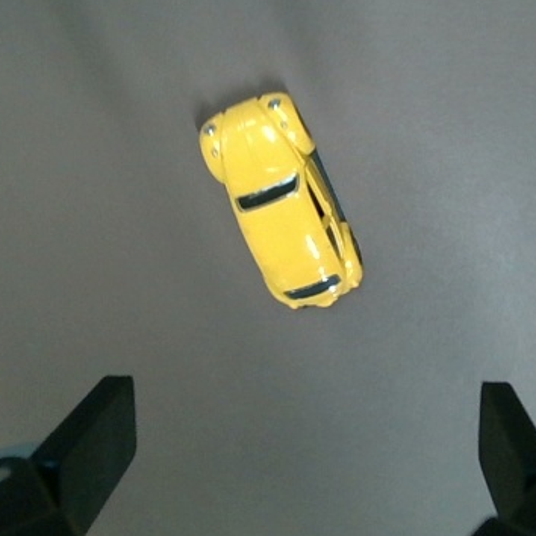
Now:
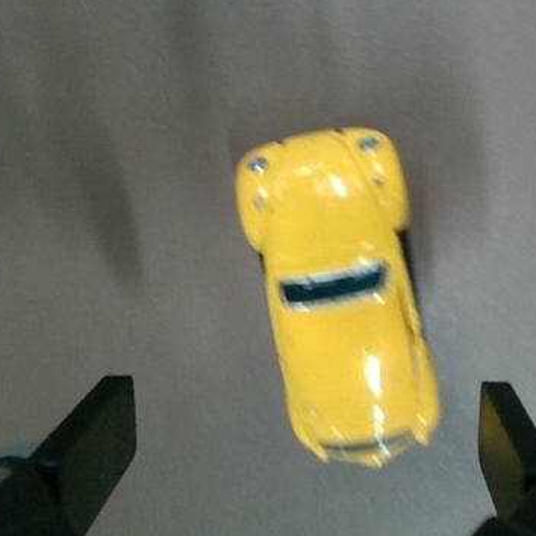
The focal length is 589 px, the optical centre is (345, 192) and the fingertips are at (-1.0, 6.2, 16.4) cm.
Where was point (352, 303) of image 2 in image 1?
[281, 202]
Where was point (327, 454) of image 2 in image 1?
[293, 302]
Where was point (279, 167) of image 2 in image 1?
[222, 128]
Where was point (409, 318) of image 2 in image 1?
[321, 206]
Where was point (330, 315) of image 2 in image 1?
[270, 212]
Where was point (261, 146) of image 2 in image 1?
[211, 117]
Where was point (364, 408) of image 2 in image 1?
[308, 267]
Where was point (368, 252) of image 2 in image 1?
[285, 170]
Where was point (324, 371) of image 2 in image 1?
[272, 245]
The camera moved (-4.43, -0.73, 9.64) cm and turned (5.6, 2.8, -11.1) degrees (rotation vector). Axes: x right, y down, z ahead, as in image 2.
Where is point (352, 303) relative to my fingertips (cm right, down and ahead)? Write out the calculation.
In image 1: (281, 202)
Lens distortion: small
Without the rotation = (281, 202) rotated by (-5.6, -2.8, 11.1) degrees = (245, 244)
Parallax in x = 245 - 352 = -107 px
Pixels from centre = 245 - 345 = -100 px
Depth = (focal length * move right - pixels from centre * move ahead) / parallax = (589 * (-4.43) - (-100) * 9.64) / (-107) = (-2609.27 - (-964)) / (-107) = -1645.27 / (-107) = 15.4 cm
Right of the camera = (x - centre x) * depth / focal length = (352 - 345) * 15.4 / 589 = 0.2 cm
Down from the camera = (y - centre y) * depth / focal length = (303 - 192) * 15.4 / 589 = 2.9 cm
From the fingertips = (right, down, depth) - fingertips = (0.2, 2.9, 15.4) - (-1.0, 6.2, 16.4) = (1.2, -3.3, -1.0) cm
Between the fingers? no
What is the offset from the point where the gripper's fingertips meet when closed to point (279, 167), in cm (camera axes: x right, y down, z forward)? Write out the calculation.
In image 1: (222, 128)
Lens distortion: small
Without the rotation = (222, 128) rotated by (-5.6, -2.8, 11.1) degrees = (202, 160)
Parallax in x = 202 - 279 = -77 px
Pixels from centre = 202 - 345 = -143 px
Depth = (focal length * move right - pixels from centre * move ahead) / parallax = (589 * (-4.43) - (-143) * 9.64) / (-77) = (-2609.27 - (-1378.52)) / (-77) = -1230.75 / (-77) = 16.0 cm
Right of the camera = (x - centre x) * depth / focal length = (279 - 345) * 16.0 / 589 = -1.8 cm
Down from the camera = (y - centre y) * depth / focal length = (167 - 192) * 16.0 / 589 = -0.7 cm
From the fingertips = (right, down, depth) - fingertips = (-1.8, -0.7, 16.0) - (-1.0, 6.2, 16.4) = (-0.8, -6.9, -0.4) cm
Between the fingers? no
